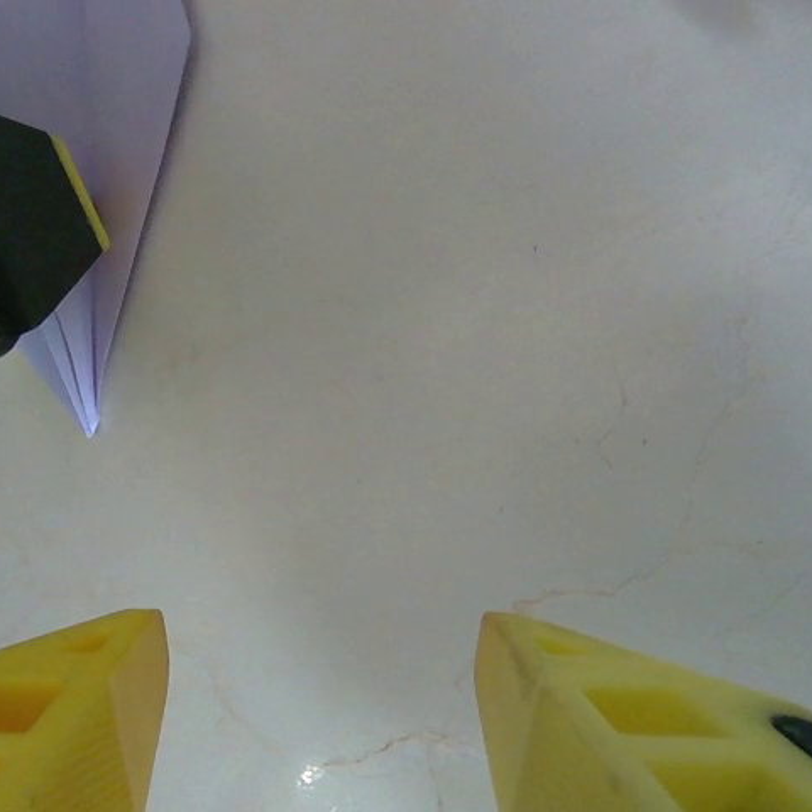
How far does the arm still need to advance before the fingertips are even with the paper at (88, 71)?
Approx. 184 mm.

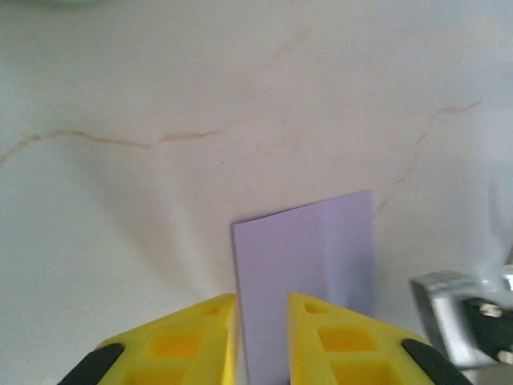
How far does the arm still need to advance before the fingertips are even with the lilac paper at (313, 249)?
Approx. 78 mm.

